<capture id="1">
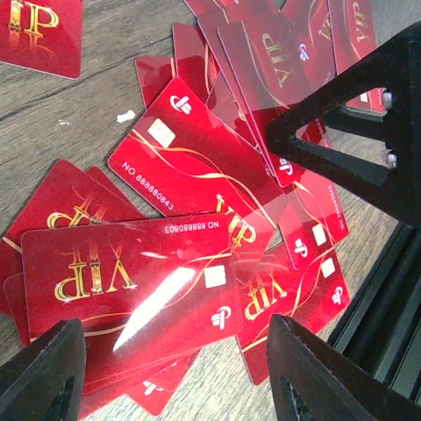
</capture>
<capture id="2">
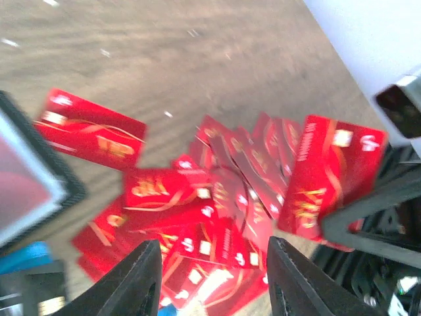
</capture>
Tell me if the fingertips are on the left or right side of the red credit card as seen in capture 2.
Left.
